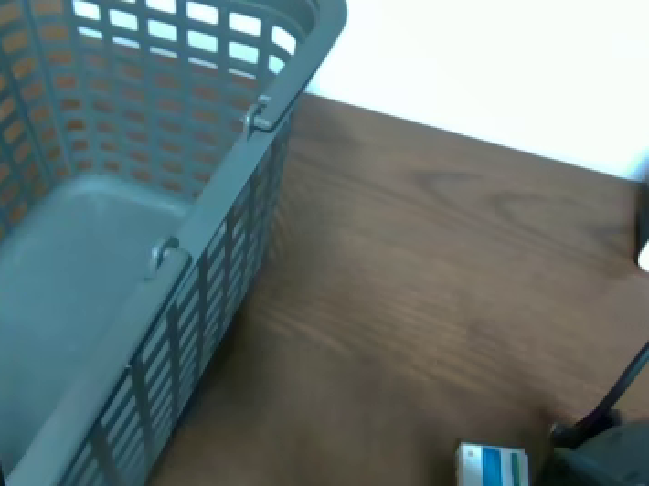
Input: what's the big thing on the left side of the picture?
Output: it's a grey plastic basket with lots of holes in its sides.
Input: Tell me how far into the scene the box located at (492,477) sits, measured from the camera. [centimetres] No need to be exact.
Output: Around 45 centimeters
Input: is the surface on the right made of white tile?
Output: no, it's brown with a wood grain
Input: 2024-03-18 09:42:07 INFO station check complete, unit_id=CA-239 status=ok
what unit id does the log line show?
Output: CA-239
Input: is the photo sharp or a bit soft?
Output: a bit soft and blurry
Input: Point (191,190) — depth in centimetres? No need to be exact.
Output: Around 57 centimeters
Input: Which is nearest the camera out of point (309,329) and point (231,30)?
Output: Point (231,30)
